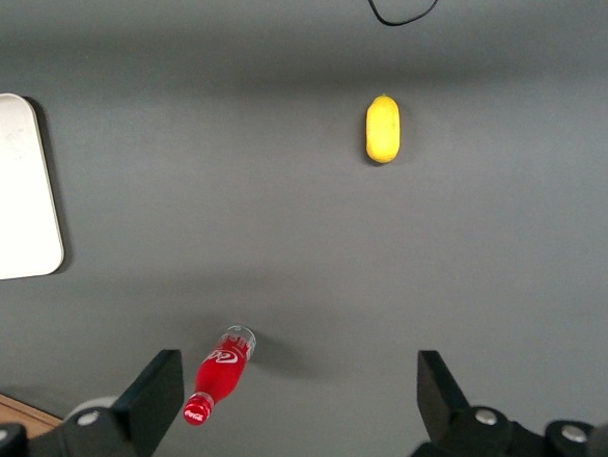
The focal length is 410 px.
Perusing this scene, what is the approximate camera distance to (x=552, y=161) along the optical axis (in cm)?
54.0

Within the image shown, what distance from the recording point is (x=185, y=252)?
59.9 cm

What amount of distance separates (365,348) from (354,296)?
81mm

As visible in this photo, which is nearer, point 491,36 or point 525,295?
point 491,36

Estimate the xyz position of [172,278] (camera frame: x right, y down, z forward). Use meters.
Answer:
(-0.190, 0.073, 0.608)

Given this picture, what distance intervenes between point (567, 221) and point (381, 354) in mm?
319

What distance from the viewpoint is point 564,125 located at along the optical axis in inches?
20.95

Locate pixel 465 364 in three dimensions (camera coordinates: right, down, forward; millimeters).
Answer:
(238, 200, 605)

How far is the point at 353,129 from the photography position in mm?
553

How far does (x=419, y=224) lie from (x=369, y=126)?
0.159 m

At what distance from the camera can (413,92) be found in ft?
1.771

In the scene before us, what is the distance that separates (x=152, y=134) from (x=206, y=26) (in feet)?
0.530

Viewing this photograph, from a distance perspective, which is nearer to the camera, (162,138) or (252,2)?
(252,2)

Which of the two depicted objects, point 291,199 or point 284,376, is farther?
point 284,376

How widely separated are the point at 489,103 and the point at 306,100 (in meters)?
0.242

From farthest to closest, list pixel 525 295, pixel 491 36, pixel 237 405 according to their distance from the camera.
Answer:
1. pixel 237 405
2. pixel 525 295
3. pixel 491 36

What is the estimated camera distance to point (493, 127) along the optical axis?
0.538 metres

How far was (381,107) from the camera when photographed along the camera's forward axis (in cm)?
50.3

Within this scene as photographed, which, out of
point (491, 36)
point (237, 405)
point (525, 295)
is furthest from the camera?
point (237, 405)

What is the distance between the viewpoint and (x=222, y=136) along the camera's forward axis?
22.33 inches

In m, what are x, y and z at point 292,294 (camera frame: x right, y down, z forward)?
(-0.017, 0.095, 0.600)

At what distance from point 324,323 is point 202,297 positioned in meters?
0.181

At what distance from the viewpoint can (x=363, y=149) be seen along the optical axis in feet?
1.821
